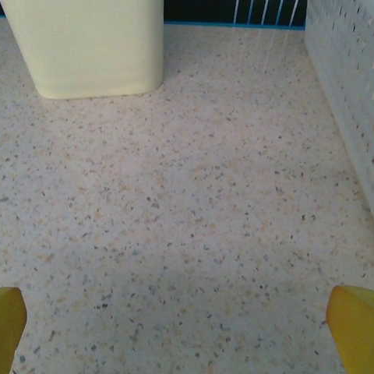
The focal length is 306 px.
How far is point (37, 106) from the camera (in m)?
0.265
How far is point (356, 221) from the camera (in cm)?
19.0
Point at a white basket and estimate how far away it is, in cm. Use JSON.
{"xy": [365, 117], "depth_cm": 19.5}
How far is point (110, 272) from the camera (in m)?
0.167
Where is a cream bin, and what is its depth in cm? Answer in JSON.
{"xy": [88, 47], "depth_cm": 23.7}
